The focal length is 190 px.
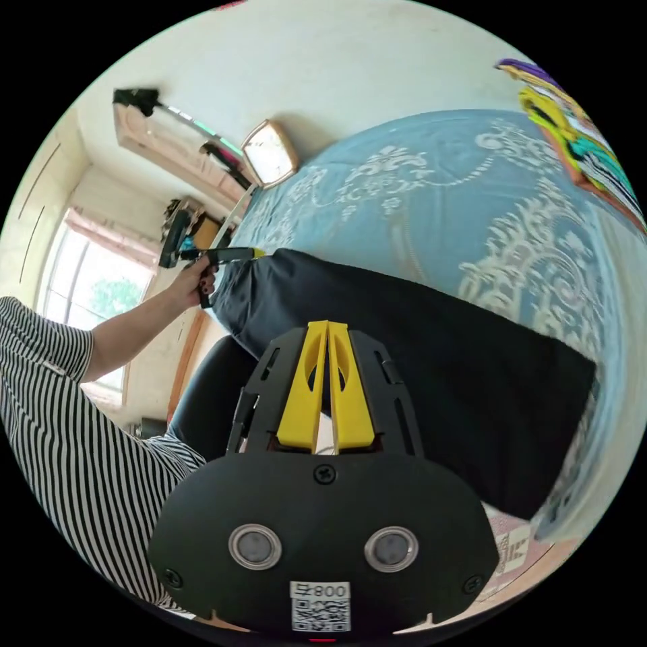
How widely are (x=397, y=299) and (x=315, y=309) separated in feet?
0.499

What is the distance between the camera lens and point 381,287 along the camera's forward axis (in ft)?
0.872

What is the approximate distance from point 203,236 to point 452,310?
2.822 meters

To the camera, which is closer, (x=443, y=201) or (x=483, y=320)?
(x=483, y=320)

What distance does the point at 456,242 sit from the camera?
22.4 centimetres

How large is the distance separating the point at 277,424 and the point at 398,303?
22.2cm

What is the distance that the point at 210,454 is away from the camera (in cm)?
31.5

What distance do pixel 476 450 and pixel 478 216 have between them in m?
0.320

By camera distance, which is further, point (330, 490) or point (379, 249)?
point (379, 249)

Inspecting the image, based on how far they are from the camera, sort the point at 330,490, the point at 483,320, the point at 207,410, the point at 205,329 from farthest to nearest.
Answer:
the point at 205,329
the point at 207,410
the point at 483,320
the point at 330,490

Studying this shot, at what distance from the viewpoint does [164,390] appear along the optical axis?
2.630 m

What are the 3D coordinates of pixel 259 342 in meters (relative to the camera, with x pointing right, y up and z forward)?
(-0.156, -0.028, 0.420)

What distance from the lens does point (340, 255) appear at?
14.62 inches

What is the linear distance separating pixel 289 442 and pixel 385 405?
0.039m

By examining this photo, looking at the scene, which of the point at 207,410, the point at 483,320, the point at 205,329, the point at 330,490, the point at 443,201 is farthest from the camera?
the point at 205,329

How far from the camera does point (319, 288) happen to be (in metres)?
0.355

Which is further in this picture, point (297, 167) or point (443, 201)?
point (297, 167)

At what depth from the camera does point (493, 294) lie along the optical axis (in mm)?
175

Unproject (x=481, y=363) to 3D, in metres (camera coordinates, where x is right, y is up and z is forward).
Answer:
(0.162, -0.035, 0.157)

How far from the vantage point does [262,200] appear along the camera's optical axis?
3.191 feet

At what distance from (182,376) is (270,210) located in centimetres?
342.8

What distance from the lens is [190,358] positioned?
287.5cm

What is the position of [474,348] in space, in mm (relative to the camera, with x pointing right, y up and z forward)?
(158, -20, 166)
